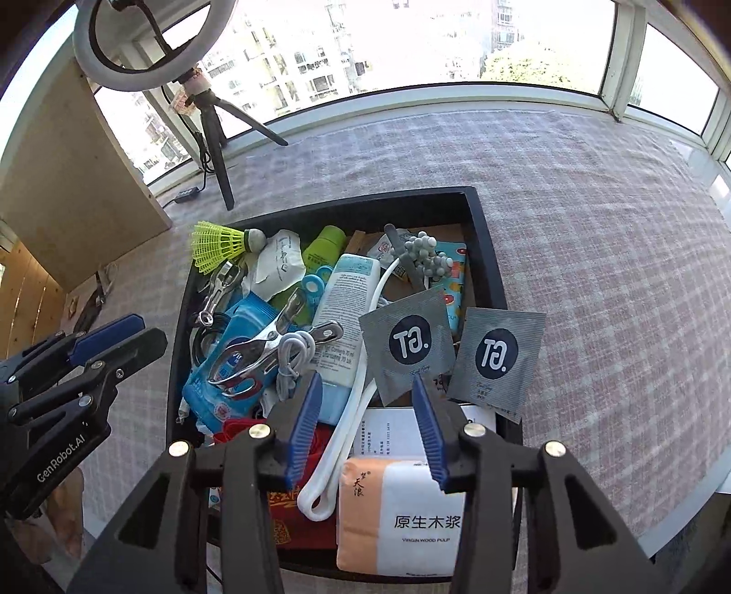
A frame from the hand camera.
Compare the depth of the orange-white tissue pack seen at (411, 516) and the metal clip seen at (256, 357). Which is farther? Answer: The metal clip is further.
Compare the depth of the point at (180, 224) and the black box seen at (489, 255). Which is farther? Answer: The point at (180, 224) is further.
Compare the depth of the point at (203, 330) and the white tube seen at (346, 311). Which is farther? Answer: The point at (203, 330) is further.
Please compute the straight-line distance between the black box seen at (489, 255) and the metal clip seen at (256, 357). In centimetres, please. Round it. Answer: Close to 20 centimetres.
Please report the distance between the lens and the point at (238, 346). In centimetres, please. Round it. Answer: 19 centimetres, roughly.
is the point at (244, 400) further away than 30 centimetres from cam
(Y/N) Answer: N
